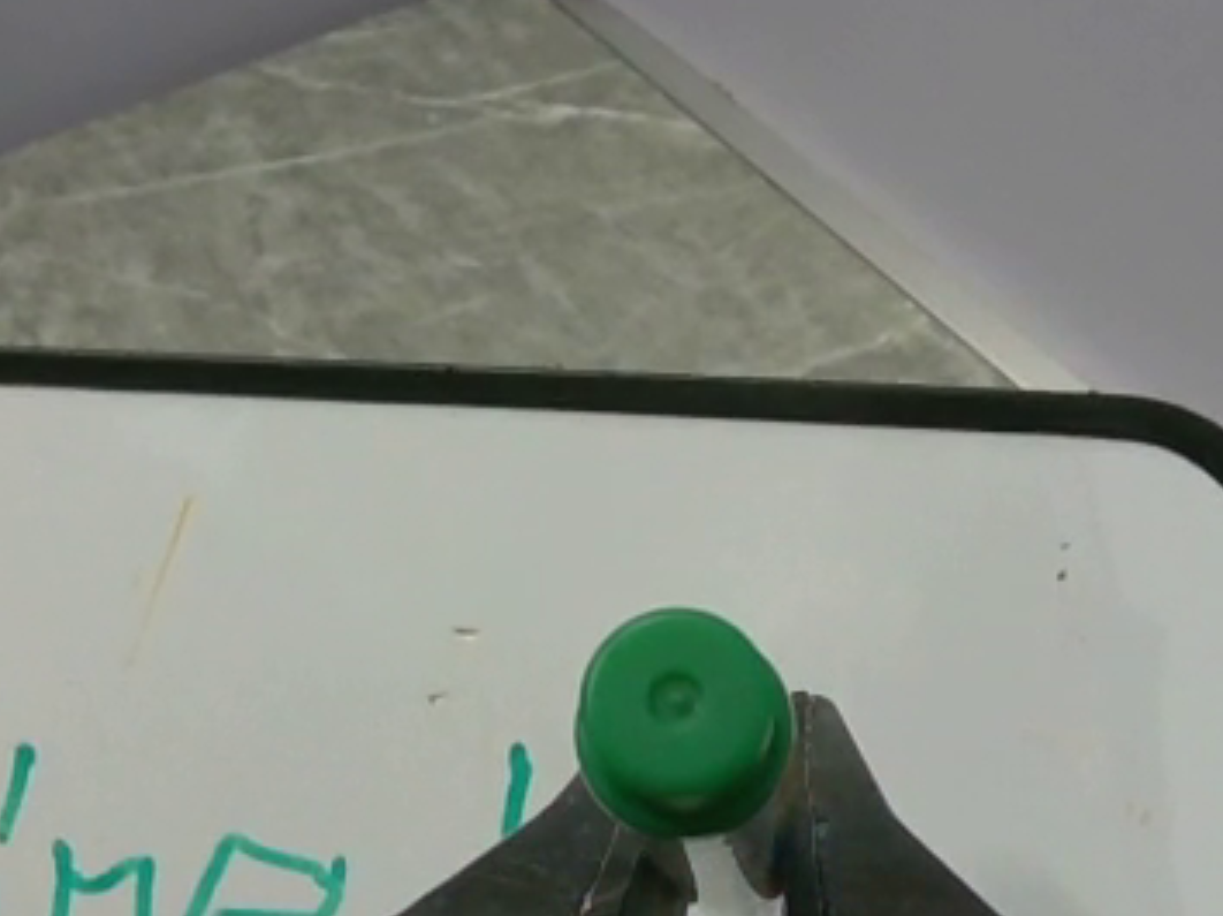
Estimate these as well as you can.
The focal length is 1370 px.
the green cap at 678,706 width, estimated ... 1.5 cm.
closest to lens, the green cap at 678,706 or the board at 57,655 ... The green cap.
